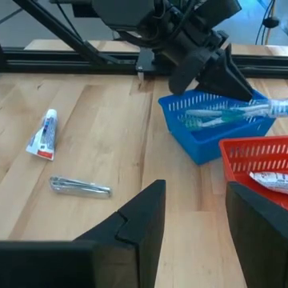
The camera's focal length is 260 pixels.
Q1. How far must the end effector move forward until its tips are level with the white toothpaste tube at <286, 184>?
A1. 18.7 cm.

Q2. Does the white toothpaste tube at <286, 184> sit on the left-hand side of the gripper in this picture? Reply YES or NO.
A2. NO.

